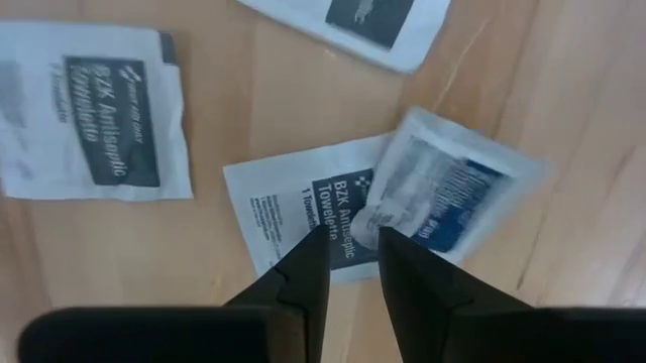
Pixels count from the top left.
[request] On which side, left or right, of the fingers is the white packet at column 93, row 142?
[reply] left
